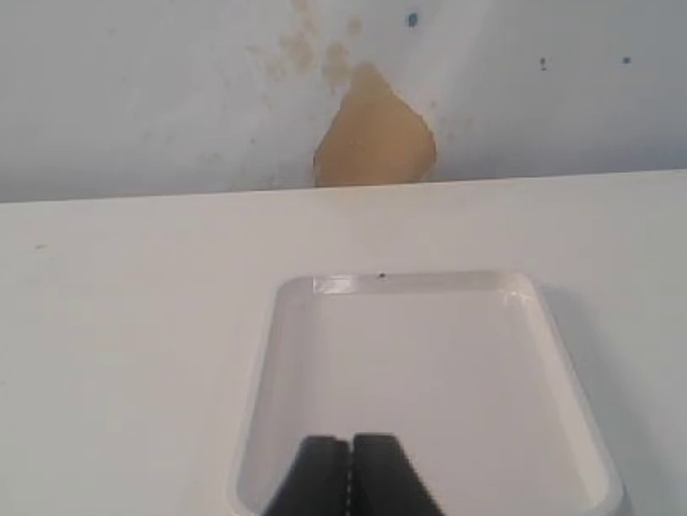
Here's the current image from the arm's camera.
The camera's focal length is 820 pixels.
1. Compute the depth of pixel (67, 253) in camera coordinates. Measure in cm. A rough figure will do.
roughly 63 centimeters
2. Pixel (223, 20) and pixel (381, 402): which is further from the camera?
pixel (223, 20)
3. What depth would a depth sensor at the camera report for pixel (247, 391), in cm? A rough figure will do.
roughly 46 centimeters
